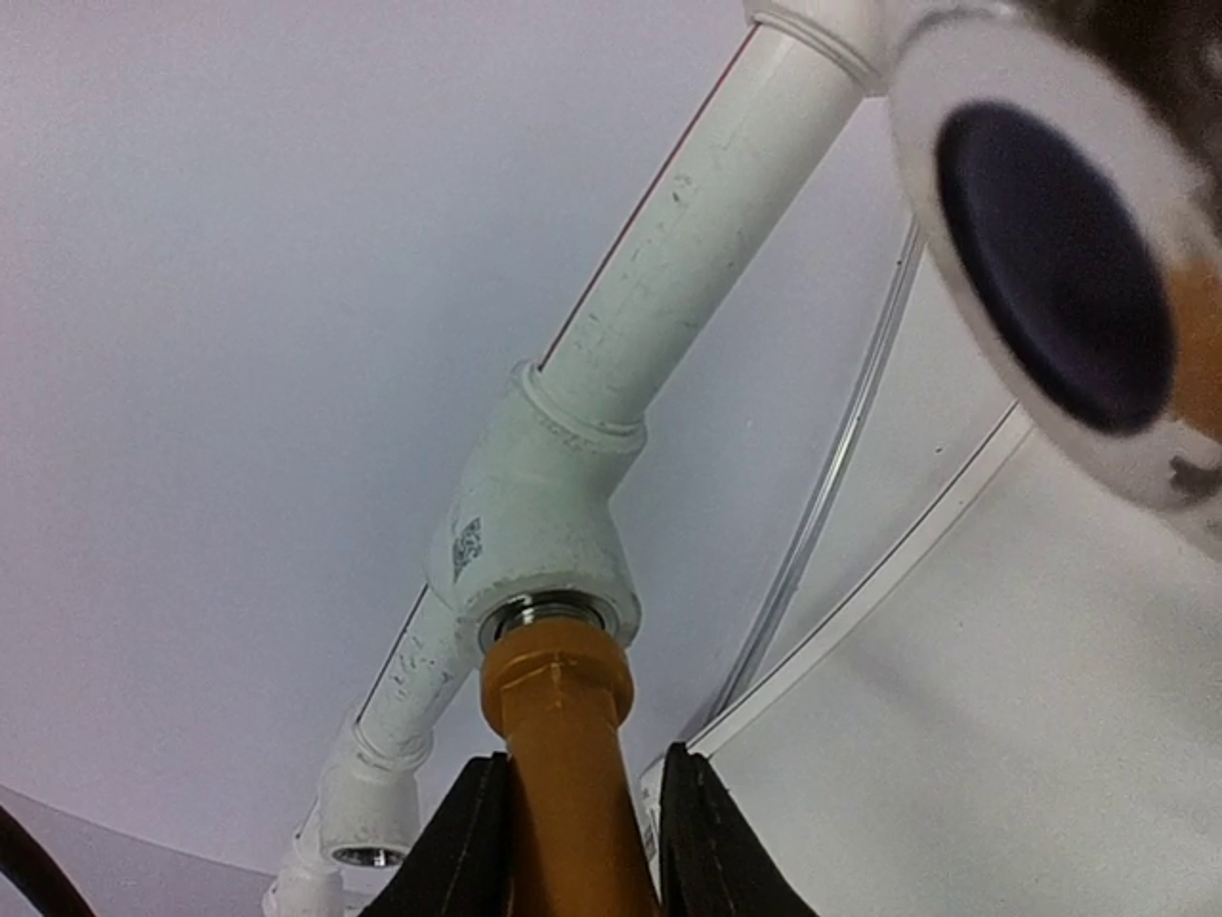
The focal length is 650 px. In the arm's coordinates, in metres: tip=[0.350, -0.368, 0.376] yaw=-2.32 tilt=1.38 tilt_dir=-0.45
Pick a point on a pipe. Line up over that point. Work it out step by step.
Pipe: at (778, 106)
Spot straight below the gripper: (596, 776)
Offset right in the image: about 0.078 m
Offset up in the image: about 0.083 m
Image right, in the arm's axes = (cos(yaw), sin(yaw)) = (cos(-2.32), sin(-2.32)) = (-0.681, -0.732)
Image up, in the arm's axes = (-sin(yaw), cos(yaw)) = (0.732, -0.681)
Move = offset right * image right + offset up * image up = 0.078 * (-0.681, -0.732) + 0.083 * (0.732, -0.681) = (0.008, -0.114) m
New position = tip + move = (0.350, -0.368) + (0.008, -0.114) = (0.358, -0.482) m
Distance to move = sqrt(0.008^2 + (-0.114)^2) = 0.114 m
Lined up already (within 0.02 m)? 0.114 >= 0.02, so no
